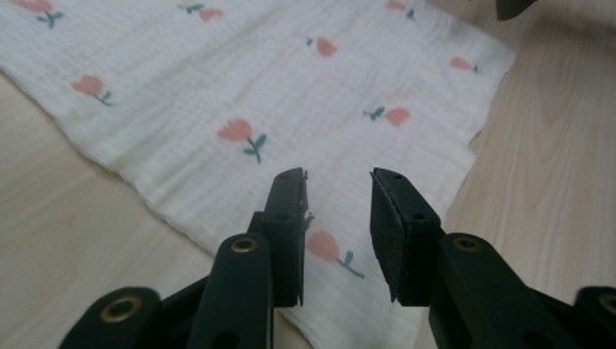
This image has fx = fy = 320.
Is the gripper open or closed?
The gripper is open, with a gap between its fingers.

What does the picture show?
A black two-fingered gripper is over a pale cloth with a floral print, lying on a light wood-grain surface.

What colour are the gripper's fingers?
Black.

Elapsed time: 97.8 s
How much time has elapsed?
The elapsed time is 97.8 s.

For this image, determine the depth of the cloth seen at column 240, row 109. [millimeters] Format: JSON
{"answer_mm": 176}

